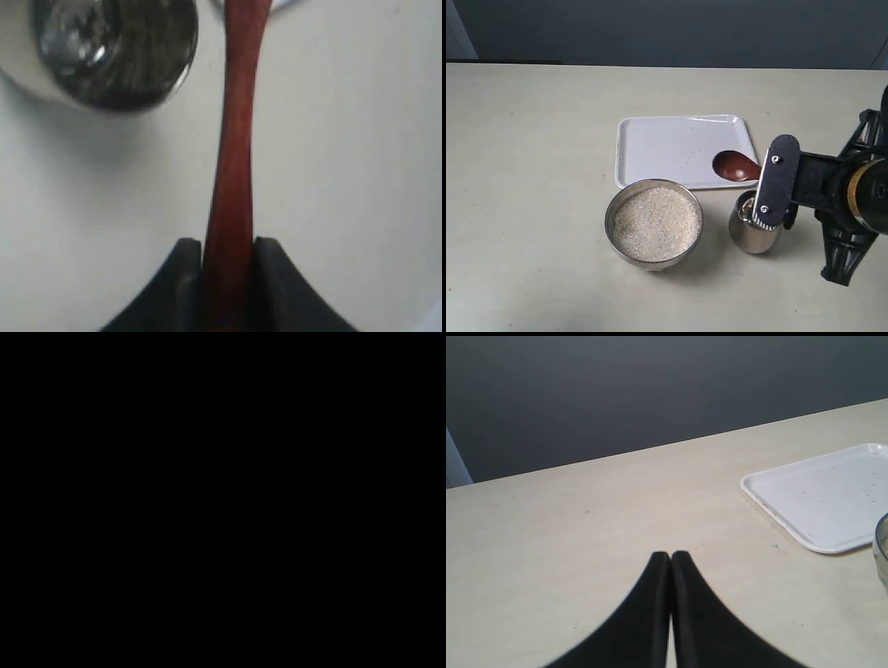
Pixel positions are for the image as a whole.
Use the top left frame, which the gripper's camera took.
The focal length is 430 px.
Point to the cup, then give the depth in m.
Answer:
(102, 35), 0.188 m

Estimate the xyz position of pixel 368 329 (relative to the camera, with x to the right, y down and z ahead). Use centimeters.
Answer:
(18.0, 19.9, 52.5)

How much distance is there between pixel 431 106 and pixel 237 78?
0.452 metres

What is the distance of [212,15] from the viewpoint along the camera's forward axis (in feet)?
0.897

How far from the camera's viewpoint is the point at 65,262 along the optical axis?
0.256 m

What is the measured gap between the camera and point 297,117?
1.149ft

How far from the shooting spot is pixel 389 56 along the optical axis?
41.0 centimetres

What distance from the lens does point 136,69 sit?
0.181m

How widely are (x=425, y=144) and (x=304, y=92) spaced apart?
232mm

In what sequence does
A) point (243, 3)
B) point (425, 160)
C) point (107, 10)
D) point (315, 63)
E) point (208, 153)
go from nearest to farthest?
point (243, 3) → point (107, 10) → point (208, 153) → point (315, 63) → point (425, 160)

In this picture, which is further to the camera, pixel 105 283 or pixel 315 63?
pixel 315 63

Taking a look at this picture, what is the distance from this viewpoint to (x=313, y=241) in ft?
1.346

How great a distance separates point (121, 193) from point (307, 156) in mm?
174

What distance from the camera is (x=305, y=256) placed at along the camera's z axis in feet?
1.339

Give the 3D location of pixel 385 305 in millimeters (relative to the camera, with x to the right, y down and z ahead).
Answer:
(207, 174, 540)

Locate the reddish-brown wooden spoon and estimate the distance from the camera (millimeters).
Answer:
(236, 138), 105 millimeters

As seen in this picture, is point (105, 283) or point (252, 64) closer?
point (252, 64)

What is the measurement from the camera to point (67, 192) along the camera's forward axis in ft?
0.804

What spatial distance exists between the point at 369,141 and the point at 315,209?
9.3cm
